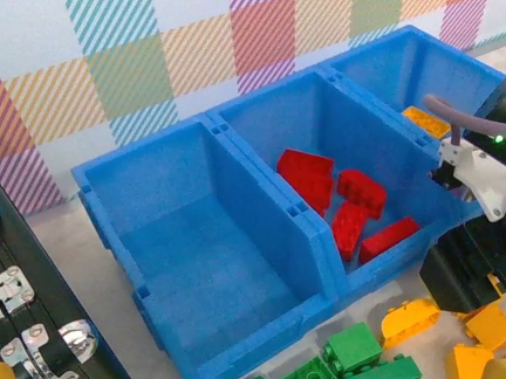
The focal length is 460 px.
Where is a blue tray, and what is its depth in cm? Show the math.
Pixel: (234, 267)
Opposite edges: (265, 88), (371, 290)
Span in pixels = √((371 − 265)² + (290 − 88)²) = 228 px
Physical span ≈ 24.7 cm
Distance = focal length × physical span ÷ span in pixels = 460 × 24.7 ÷ 228 = 49.8 cm
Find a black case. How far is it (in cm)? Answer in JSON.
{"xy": [0, 298], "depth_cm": 23.8}
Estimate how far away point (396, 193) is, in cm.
50.7
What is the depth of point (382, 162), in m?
0.505
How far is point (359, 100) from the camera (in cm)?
49.9
